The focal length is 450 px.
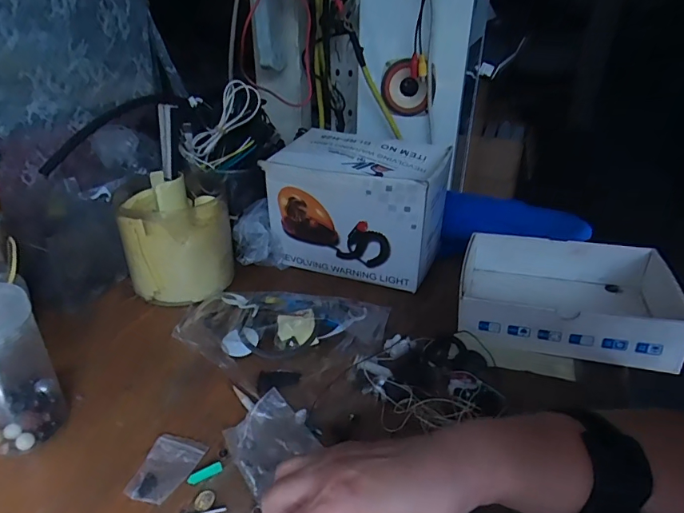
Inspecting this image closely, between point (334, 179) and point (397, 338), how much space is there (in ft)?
0.62

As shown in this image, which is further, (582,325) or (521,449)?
(582,325)

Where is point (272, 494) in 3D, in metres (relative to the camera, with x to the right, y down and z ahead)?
(-0.042, 0.141, 0.269)

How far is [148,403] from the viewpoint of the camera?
1.320ft

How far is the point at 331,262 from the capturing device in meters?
0.58

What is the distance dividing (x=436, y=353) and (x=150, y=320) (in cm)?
31.8

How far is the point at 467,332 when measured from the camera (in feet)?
1.52

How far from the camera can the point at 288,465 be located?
0.28 m

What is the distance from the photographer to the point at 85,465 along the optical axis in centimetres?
34.9

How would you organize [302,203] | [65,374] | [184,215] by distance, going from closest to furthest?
[65,374] → [184,215] → [302,203]

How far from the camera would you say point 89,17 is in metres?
0.62

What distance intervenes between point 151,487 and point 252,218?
0.33 metres

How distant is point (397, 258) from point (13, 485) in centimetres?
40.8

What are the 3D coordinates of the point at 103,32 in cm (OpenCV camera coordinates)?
(-33.9, -31.8, 64.2)

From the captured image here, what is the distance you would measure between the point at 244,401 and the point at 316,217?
23.7 centimetres

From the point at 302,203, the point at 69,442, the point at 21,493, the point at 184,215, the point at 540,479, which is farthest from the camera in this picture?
the point at 302,203

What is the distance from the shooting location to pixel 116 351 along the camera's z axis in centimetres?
46.2

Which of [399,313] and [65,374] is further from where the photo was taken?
[399,313]

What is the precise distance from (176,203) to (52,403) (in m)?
0.24

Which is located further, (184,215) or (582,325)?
(184,215)

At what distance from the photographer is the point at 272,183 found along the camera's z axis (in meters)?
0.55

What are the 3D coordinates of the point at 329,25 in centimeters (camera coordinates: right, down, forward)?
(-1.8, -33.7, 66.0)

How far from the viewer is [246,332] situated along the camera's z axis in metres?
0.47
